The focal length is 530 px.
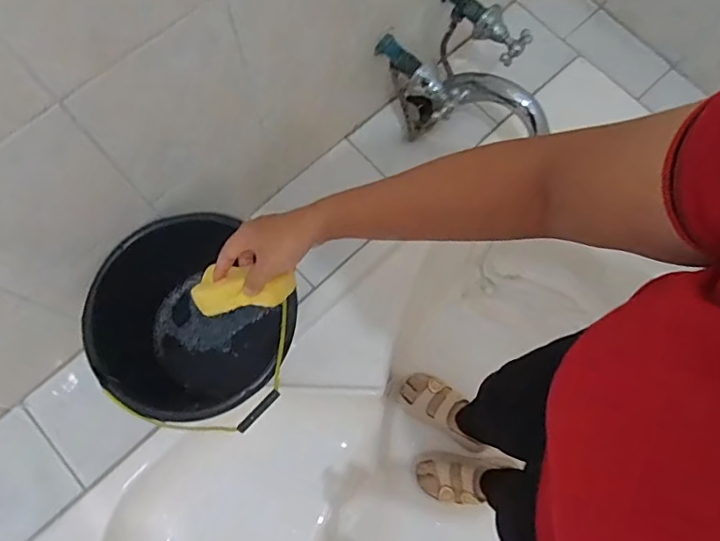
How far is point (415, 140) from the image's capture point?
1063mm

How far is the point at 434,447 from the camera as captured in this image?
1.237 metres

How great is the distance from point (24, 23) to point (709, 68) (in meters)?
1.172

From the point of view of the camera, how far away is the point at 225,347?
0.885 metres

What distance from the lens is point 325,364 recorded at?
0.984 meters

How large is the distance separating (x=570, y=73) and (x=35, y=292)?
3.521 ft

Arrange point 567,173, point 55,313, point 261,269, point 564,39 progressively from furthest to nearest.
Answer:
point 564,39 > point 55,313 > point 261,269 > point 567,173

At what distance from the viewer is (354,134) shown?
1.046 metres

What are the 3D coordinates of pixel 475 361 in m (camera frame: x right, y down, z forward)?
(0.300, 0.236, 1.380)

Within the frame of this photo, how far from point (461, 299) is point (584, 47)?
64.8 cm

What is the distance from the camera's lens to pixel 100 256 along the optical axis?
735mm

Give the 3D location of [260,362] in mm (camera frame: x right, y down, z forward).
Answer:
(-166, 153, 883)

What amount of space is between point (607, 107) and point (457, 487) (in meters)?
0.896

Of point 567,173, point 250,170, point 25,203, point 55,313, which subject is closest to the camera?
point 567,173

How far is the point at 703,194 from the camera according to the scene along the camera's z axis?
0.778ft

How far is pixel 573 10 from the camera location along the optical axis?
1.160m

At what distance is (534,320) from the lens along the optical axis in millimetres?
1369

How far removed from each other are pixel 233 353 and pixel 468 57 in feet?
2.513

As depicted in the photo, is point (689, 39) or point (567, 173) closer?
point (567, 173)

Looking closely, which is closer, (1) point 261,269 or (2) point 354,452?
(1) point 261,269

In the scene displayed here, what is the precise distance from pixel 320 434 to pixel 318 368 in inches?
4.79

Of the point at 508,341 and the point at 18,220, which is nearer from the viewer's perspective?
the point at 18,220

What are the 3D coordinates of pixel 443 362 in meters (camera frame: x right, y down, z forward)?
(0.219, 0.239, 1.385)
